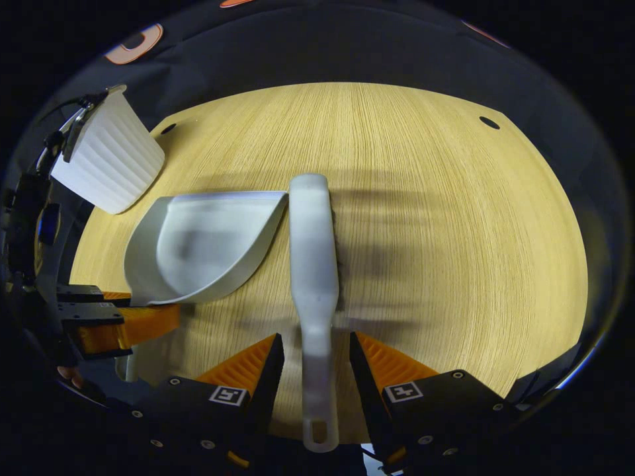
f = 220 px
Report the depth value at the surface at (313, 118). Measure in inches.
Roughly 10.7 inches.
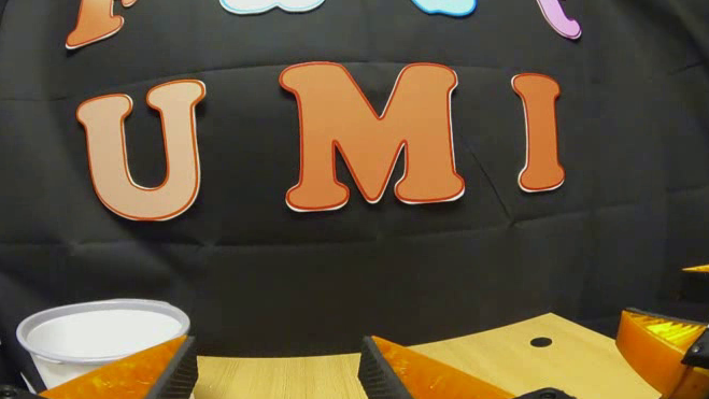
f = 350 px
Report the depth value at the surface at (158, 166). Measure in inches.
Roughly 23.3 inches.
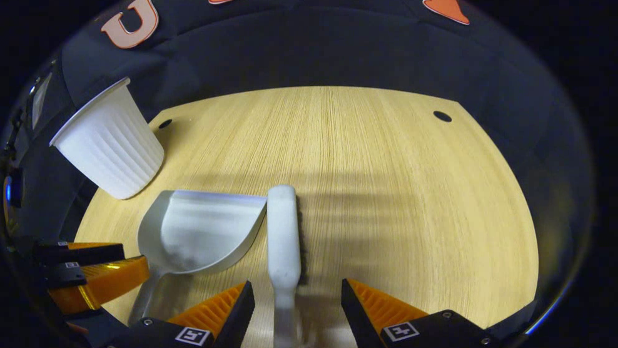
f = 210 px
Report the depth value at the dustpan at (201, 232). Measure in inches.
Roughly 9.2 inches.
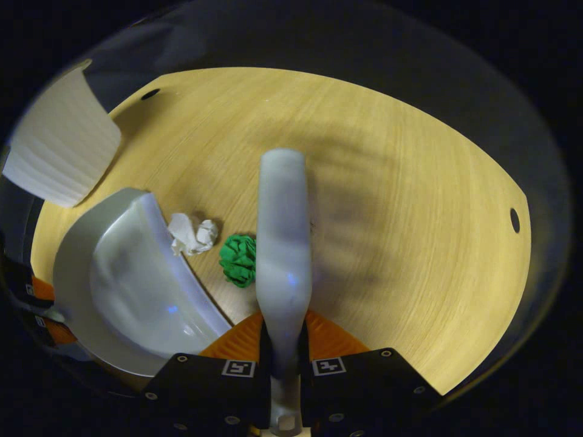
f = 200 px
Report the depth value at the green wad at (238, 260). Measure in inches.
Roughly 6.2 inches.
